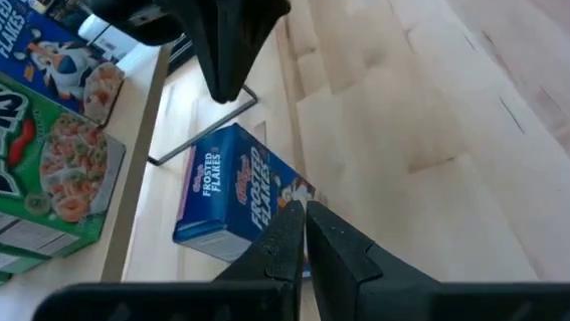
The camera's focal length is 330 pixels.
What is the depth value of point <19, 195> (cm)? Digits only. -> 15.7
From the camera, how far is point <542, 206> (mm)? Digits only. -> 195
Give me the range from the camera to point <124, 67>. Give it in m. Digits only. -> 0.327
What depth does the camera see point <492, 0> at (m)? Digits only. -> 0.285
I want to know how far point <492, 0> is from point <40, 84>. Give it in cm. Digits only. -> 37.8
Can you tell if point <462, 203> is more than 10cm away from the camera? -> Yep
